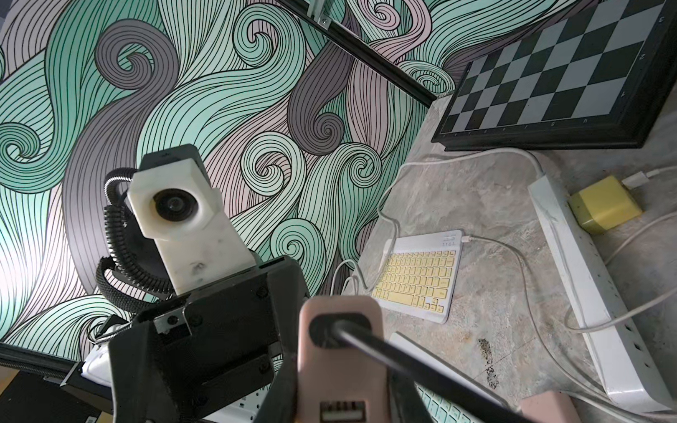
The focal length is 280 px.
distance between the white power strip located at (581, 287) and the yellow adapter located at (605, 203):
9 centimeters
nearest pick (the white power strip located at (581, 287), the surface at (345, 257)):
the white power strip located at (581, 287)
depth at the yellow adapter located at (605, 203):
28 centimeters
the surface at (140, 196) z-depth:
15 centimeters
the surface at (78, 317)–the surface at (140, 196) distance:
84 centimeters
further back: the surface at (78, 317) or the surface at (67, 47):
the surface at (78, 317)
